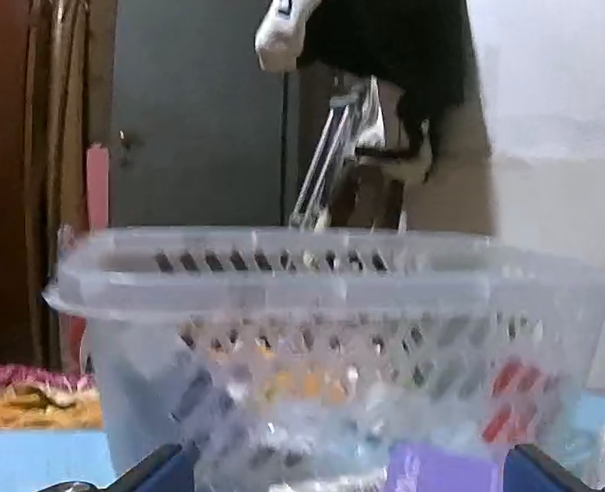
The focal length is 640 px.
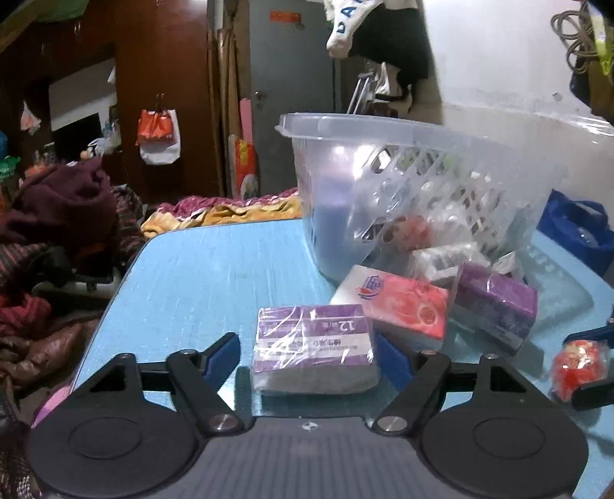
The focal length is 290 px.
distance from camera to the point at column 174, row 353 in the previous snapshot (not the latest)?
246 millimetres
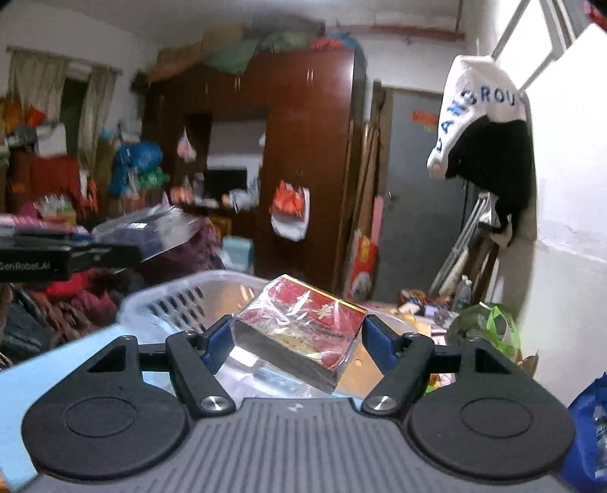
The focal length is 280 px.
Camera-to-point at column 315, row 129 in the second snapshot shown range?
156 millimetres
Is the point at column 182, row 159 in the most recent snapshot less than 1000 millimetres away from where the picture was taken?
no
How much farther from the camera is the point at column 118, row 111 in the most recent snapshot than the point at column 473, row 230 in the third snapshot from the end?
1482 millimetres
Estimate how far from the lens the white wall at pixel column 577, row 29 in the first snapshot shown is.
1041 millimetres
